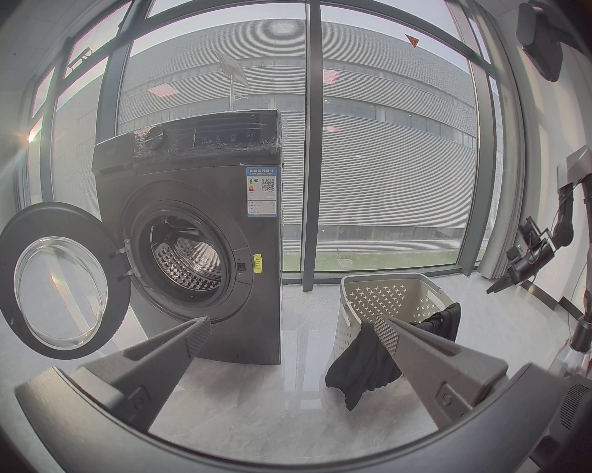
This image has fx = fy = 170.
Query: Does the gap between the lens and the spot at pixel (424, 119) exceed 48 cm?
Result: Yes.
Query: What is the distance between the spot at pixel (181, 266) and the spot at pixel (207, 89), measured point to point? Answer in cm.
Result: 103.2 cm.
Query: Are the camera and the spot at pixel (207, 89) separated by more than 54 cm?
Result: Yes.
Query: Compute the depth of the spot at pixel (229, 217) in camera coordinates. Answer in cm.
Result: 38.3 cm.
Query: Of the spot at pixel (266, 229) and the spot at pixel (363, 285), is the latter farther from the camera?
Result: Yes.
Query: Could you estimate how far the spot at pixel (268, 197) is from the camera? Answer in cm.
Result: 37.0 cm.
